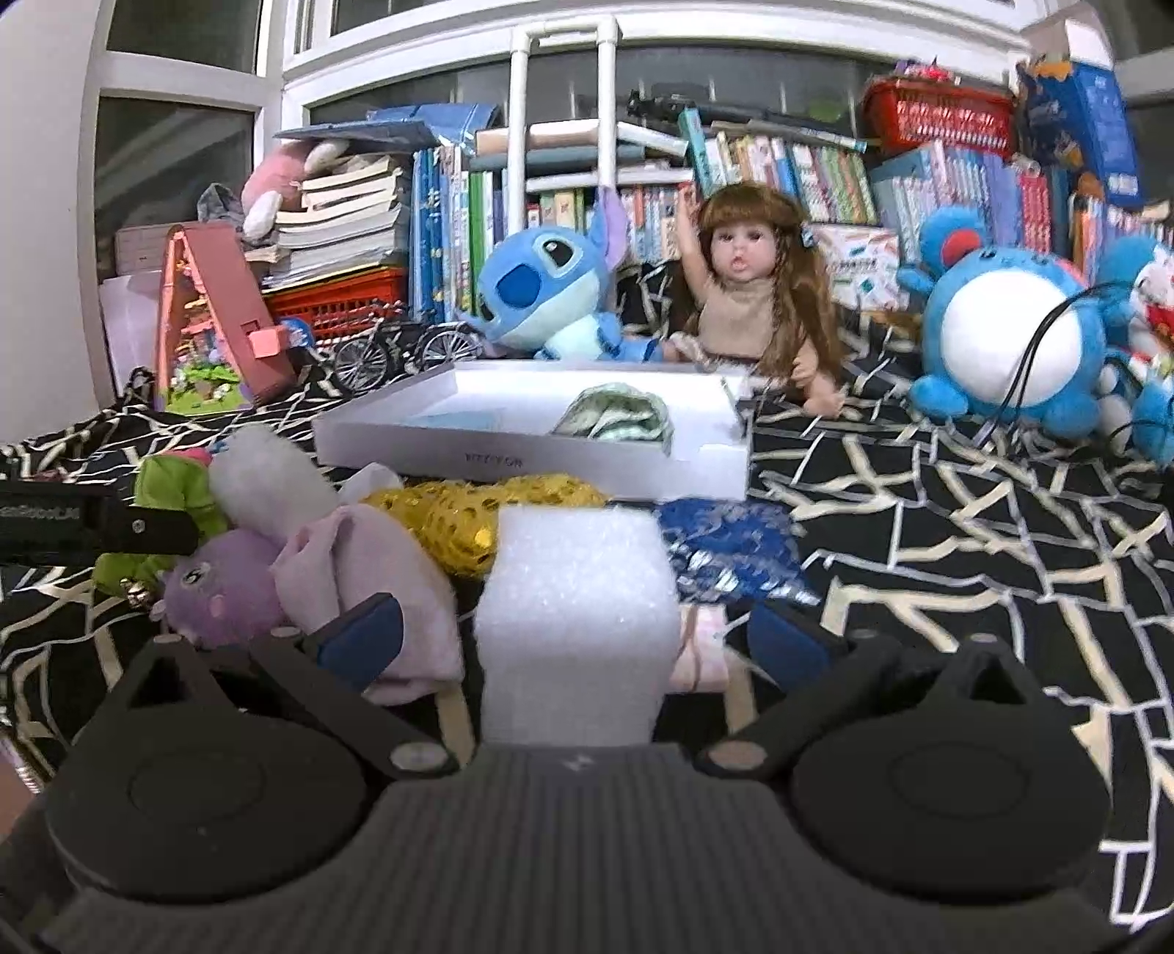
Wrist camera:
Input: On screen, must the round blue toy move down or up to reach the purple plush near [221, 595]?
(1) down
(2) up
Output: (1) down
Input: Measured from the camera's view, what's the offset of the doll near [749, 294] from the blue plush near [544, 287] in left/right, up/down and forward/back?
(1) right 20 cm, down 1 cm, back 1 cm
(2) left 20 cm, down 1 cm, back 1 cm
Output: (1) right 20 cm, down 1 cm, back 1 cm
Input: Horizontal position check: is the round blue toy right or left of the white foam block near [580, 602] in the image?
(1) right
(2) left
Output: (1) right
Input: Is the green-patterned cloth near [617, 423] under 2 cm across?
(1) No
(2) Yes
Output: (1) No
